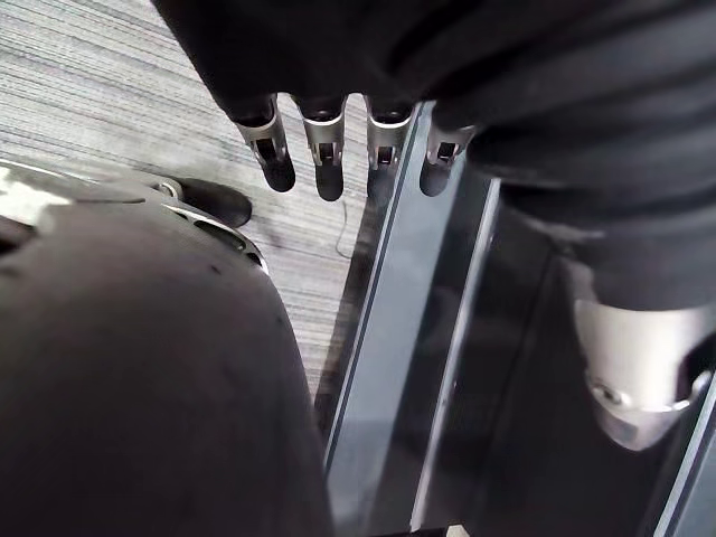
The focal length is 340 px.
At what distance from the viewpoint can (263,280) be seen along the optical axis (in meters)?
0.17

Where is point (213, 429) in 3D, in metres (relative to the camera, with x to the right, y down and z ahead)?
(-0.031, 0.031, 0.070)

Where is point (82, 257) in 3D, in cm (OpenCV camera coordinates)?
(-7.5, -0.6, 9.0)

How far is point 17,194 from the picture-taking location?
0.12m

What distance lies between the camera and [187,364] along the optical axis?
0.08 meters

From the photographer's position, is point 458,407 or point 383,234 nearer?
point 383,234

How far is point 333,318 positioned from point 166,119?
0.40m

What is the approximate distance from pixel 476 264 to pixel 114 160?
0.56 meters

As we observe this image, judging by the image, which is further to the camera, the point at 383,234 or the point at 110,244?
the point at 383,234

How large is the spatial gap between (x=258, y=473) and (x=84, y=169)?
1.882 ft

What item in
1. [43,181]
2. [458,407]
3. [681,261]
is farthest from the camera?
[458,407]

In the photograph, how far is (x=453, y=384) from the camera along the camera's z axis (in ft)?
1.99

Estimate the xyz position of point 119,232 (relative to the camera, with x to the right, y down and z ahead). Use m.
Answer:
(-0.084, -0.016, 0.116)

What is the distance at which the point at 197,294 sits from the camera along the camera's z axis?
0.336ft

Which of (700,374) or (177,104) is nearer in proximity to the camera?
(700,374)

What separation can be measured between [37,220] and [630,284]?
0.533ft

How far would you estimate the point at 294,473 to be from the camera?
0.08 meters

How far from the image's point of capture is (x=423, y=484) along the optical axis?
0.63 m

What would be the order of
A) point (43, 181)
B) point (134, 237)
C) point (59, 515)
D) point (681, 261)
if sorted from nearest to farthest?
point (59, 515), point (681, 261), point (134, 237), point (43, 181)

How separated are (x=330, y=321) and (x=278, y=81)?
571 mm

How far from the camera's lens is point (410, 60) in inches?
2.55

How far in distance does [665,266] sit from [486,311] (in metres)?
0.55

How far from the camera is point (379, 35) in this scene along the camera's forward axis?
0.203 feet
